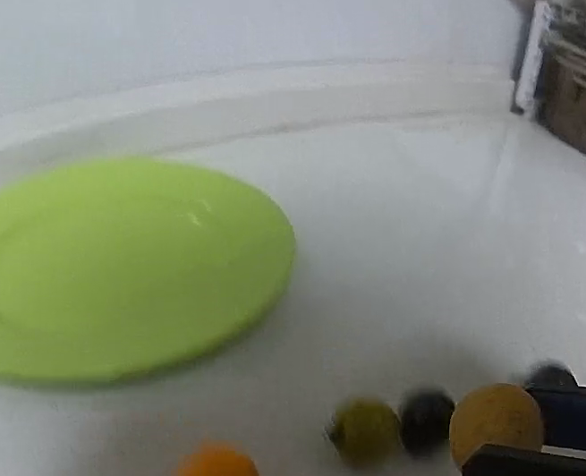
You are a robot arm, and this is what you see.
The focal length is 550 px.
Query: Which has more distance from the camera: the point at <293, 168> or the point at <360, 395>? Use a full sentence.
Result: Comparing the point at <293, 168> and the point at <360, 395>, the more distant object is the point at <293, 168>.
Query: Compare the depth of the point at <201, 420> and the point at <334, 284>; which is closer to the camera? Use a full sentence.
Result: Between the point at <201, 420> and the point at <334, 284>, the one that comes first in depth is the point at <201, 420>.
Query: Camera distance of the point at <243, 25> in mm? Use a full sentence.
Result: Measured from the camera, the point at <243, 25> is 456 millimeters away.
Query: what is distance of the point at <524, 91> to the camera
Use mm. Use a full sentence.
Result: Seen from the camera, the point at <524, 91> lies at a depth of 676 millimeters.
Query: How far does the point at <143, 241> lie from the point of view of this shot in mm? Use a full sentence.
Result: From where the picture was taken, the point at <143, 241> is about 327 millimeters away.
Query: Give the 3D distance separating the point at <201, 420> and the point at <143, 241>. Use mm. Use a full sentence.
Result: The Euclidean distance from the point at <201, 420> to the point at <143, 241> measures 141 millimeters.
Query: What's the distance between the point at <293, 168> and the point at <524, 91> in mm? Reply in plain English.
Result: Straight-line distance, the point at <293, 168> to the point at <524, 91>: 411 millimeters.
Query: The point at <360, 395> and the point at <243, 25>: distance in mm? Use a full sentence.
Result: The segment joining the point at <360, 395> and the point at <243, 25> has a length of 342 millimeters.
